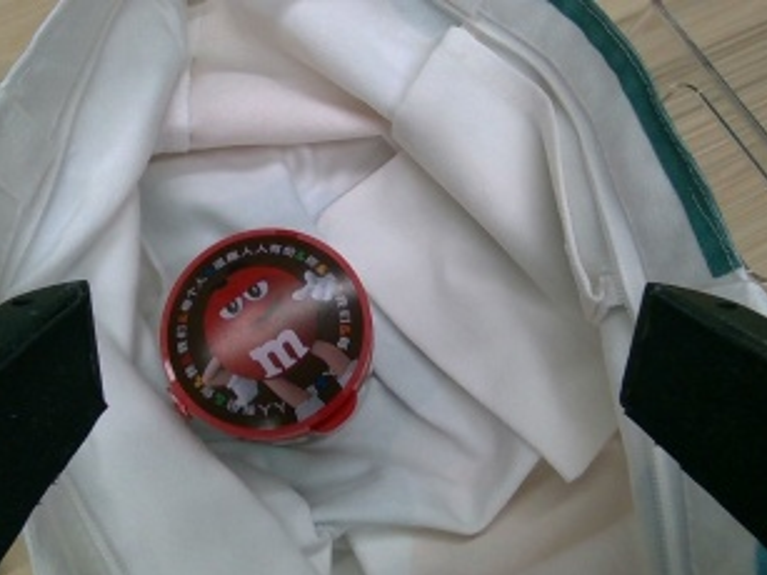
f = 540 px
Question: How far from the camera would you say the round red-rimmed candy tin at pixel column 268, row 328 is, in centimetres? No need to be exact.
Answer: Approximately 16 centimetres.

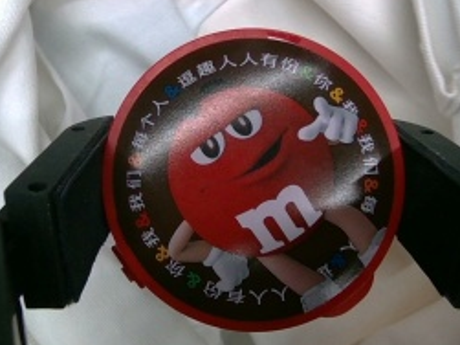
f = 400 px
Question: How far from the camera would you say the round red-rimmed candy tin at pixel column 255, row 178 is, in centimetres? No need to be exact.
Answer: Approximately 9 centimetres.

